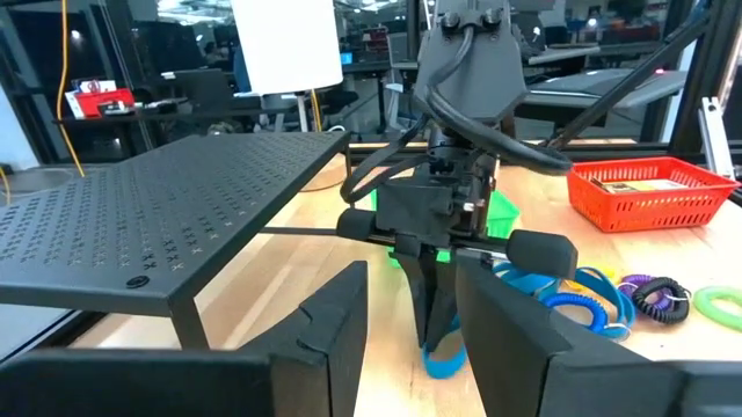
How far does the green basket located at (x=503, y=213) sit from the gripper fingertips?
Answer:
0.392m
